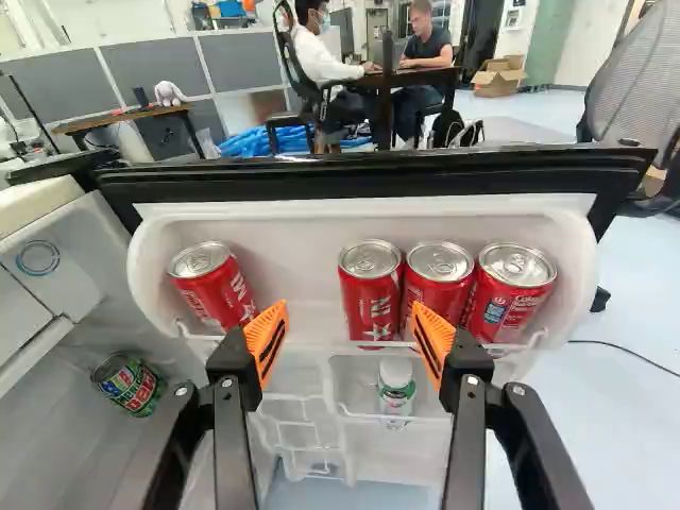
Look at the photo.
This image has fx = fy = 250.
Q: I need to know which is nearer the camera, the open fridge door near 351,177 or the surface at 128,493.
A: The surface at 128,493.
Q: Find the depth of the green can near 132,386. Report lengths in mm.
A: 392 millimetres.
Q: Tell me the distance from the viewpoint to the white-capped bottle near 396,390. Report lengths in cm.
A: 32.2 centimetres.
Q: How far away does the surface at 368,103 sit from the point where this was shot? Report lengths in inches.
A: 79.1 inches.
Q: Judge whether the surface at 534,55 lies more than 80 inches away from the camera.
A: Yes.
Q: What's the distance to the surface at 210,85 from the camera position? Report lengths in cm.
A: 272.2 centimetres.
